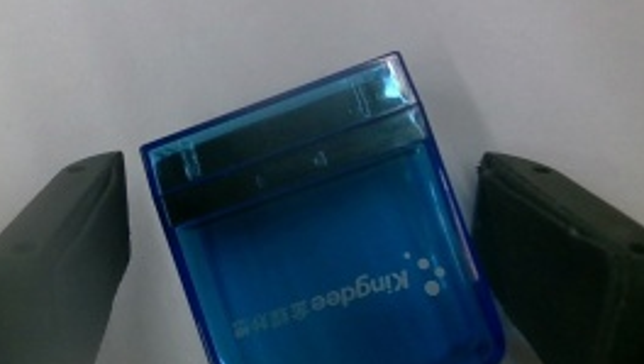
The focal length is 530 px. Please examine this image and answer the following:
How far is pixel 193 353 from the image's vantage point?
0.366ft

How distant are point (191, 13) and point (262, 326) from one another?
0.233 ft

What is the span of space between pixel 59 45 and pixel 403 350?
102 millimetres

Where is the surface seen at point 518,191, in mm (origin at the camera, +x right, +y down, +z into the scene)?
(28, 1, 82)

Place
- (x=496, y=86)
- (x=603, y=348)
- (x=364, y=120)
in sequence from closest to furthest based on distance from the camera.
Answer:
(x=603, y=348) → (x=364, y=120) → (x=496, y=86)

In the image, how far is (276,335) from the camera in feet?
0.298

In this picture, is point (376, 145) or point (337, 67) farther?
point (337, 67)

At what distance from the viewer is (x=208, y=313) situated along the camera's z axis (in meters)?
0.090

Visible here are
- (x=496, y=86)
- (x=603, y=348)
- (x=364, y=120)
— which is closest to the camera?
(x=603, y=348)

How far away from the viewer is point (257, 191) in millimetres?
90

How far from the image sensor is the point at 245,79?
4.51 inches

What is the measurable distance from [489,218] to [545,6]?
4.9 cm

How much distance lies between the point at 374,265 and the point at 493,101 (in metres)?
0.043

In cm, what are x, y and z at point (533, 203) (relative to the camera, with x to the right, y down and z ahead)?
(2.9, 0.3, 7.9)

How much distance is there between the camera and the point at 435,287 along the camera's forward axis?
3.59 inches

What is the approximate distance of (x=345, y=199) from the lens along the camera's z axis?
3.56 inches

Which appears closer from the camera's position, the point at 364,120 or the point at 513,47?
the point at 364,120

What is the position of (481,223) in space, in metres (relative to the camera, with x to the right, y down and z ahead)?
(0.026, 0.007, 0.091)

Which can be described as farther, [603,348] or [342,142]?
[342,142]

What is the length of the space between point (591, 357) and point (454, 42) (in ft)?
0.211

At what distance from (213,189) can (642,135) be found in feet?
0.262

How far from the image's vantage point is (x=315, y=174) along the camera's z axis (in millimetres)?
90

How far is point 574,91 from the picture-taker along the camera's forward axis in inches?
4.24
